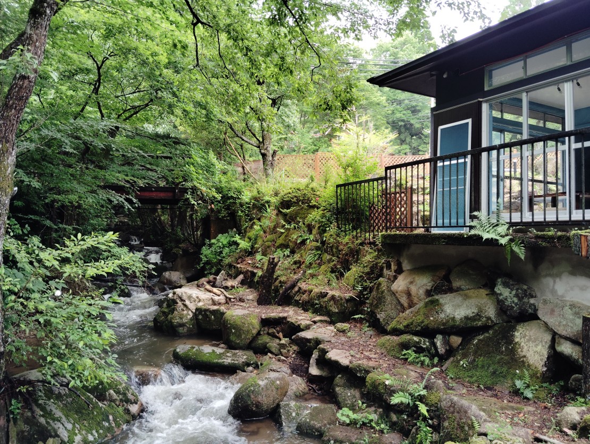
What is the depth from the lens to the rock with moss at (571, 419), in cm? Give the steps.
Edges: (559, 413), (589, 413)
Actual span across the line of sight ≈ 31.2 cm
Apparent span = 589 − 559 = 30 px
Focal length ≈ 390 px
Depth = focal length × actual span / apparent span = 390 × 31.2 / 30 = 405.6 cm
